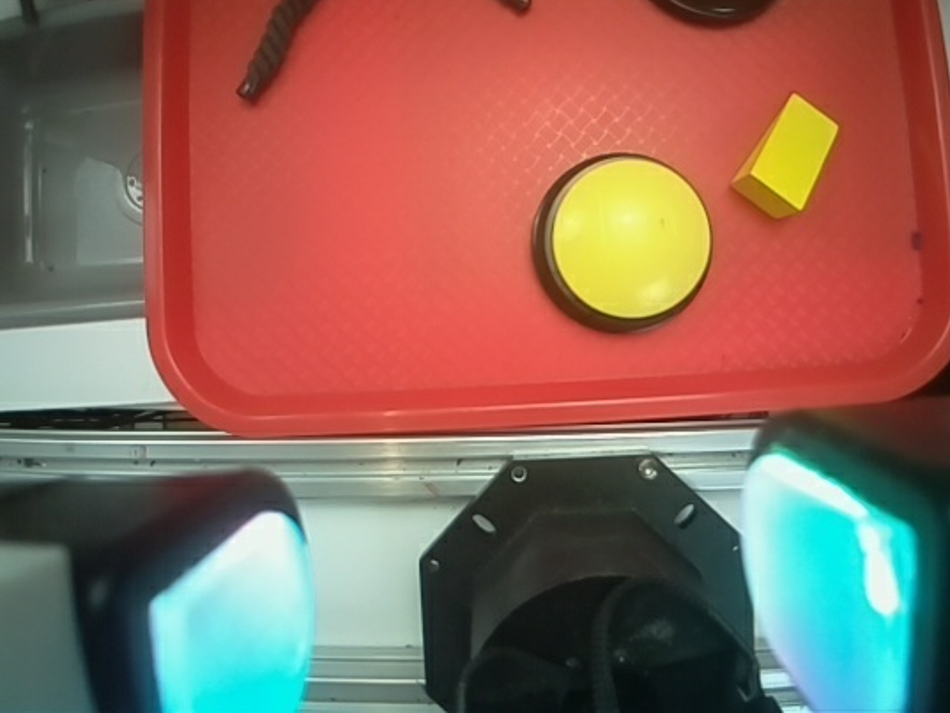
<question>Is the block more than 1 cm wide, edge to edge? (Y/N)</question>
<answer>Y</answer>
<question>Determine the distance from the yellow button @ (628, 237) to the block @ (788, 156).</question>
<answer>About 9.1 cm apart.</answer>
